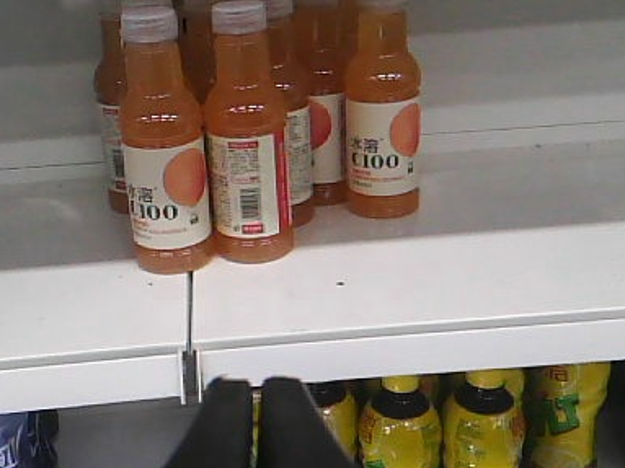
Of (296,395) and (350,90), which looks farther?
(350,90)

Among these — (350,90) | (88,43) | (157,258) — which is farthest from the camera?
(88,43)

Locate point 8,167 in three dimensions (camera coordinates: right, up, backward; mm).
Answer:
(-310, 69, -810)

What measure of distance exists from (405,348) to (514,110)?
405mm

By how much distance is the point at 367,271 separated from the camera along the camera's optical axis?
623 millimetres

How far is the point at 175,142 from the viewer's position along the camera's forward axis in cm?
58.2

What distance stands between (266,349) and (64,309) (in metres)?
0.136

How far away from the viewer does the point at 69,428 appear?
2.684 feet

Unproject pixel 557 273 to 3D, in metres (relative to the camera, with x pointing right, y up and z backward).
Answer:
(0.180, -0.029, -0.612)

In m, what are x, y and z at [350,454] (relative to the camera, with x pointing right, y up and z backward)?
(0.032, -0.190, -0.698)

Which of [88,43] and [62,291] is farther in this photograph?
[88,43]

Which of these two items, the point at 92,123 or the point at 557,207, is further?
the point at 92,123

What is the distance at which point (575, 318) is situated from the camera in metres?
0.556

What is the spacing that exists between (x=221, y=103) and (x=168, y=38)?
6.0 centimetres

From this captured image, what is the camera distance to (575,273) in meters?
0.611

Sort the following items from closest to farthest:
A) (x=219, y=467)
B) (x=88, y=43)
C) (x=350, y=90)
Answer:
1. (x=219, y=467)
2. (x=350, y=90)
3. (x=88, y=43)

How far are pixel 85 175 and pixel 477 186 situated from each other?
369 mm

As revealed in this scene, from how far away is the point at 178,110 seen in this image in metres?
0.583

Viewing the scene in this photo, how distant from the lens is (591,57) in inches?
33.42

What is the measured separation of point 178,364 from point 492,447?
0.926 ft

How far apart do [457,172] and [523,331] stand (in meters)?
0.287

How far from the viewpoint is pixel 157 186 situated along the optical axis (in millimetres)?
497

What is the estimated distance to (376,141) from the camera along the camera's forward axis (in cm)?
68.3
